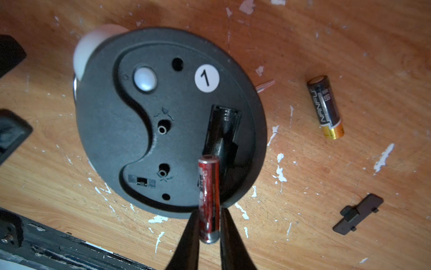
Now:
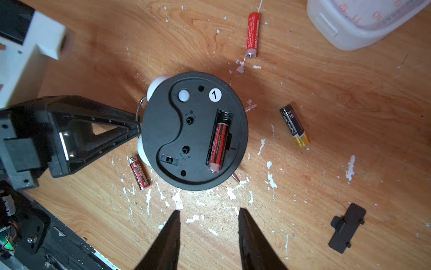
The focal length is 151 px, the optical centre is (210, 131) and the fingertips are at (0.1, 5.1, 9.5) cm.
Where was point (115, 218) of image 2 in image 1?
[95, 215]
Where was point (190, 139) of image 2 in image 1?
[169, 154]
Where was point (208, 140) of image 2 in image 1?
[198, 155]
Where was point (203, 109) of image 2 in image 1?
[186, 105]
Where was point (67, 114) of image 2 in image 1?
out of view
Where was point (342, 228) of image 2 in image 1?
[352, 216]
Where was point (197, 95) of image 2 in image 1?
[172, 78]
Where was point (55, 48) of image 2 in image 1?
out of view
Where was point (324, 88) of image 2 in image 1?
[387, 44]
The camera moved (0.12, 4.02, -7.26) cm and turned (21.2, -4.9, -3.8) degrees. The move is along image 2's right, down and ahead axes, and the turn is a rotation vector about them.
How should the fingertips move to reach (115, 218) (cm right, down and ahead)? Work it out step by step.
Same point in image 1: (95, 215)
Lens distortion: small
With the camera's turn undone = (95, 215) rotated by (-21.2, 4.9, 3.8) degrees = (73, 290)
Disparity in y = 290 - 218 = 72 px
Pixels from centre = 290 - 131 = 159 px
Depth = (focal length * move down - pixels from centre * move ahead) / disparity = (151 * 4.02 - 159 * (-7.26)) / 72 = (607.02 - (-1154.34)) / 72 = 1761.36 / 72 = 24.5 cm
Right of the camera ~ -15.5 cm
Down from the camera ~ 13.1 cm
From the fingertips = (right, down, depth) - fingertips = (-15.5, 13.1, 24.5) - (0.1, 5.1, 9.5) = (-15.6, 8.0, 15.0) cm
Would closing now pinch that exact spot? no
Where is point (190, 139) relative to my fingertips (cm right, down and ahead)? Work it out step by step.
Same point in image 1: (169, 154)
Lens distortion: small
With the camera's turn undone = (169, 154) rotated by (-21.2, 4.9, 3.8) degrees = (175, 214)
Disparity in y = 214 - 139 = 75 px
Pixels from centre = 214 - 131 = 83 px
Depth = (focal length * move down - pixels from centre * move ahead) / disparity = (151 * 4.02 - 83 * (-7.26)) / 75 = (607.02 - (-602.58)) / 75 = 1209.6 / 75 = 16.1 cm
Right of the camera = (x - centre x) * depth / focal length = (190 - 210) * 16.1 / 151 = -2.1 cm
Down from the camera = (y - centre y) * depth / focal length = (139 - 131) * 16.1 / 151 = 0.9 cm
From the fingertips = (right, down, depth) - fingertips = (-2.1, 0.9, 16.1) - (0.1, 5.1, 9.5) = (-2.2, -4.2, 6.6) cm
Would closing now pinch that exact spot? no
